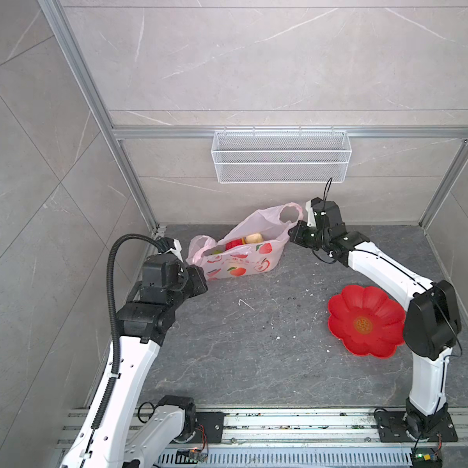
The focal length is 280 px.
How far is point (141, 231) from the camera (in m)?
1.19
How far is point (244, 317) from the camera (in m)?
0.96
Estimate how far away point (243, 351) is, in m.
0.88
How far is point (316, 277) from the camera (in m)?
1.06
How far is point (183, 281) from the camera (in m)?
0.62
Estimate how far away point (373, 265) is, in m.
0.60
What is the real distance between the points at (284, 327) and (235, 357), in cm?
18.3
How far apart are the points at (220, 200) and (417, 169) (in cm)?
77.3
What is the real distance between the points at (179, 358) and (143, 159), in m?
0.70
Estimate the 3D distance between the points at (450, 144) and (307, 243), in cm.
65.1
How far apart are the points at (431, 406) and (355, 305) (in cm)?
39.5
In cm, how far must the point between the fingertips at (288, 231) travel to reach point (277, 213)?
8.1
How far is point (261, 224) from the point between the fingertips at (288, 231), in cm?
11.7
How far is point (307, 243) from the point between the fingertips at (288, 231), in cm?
12.3
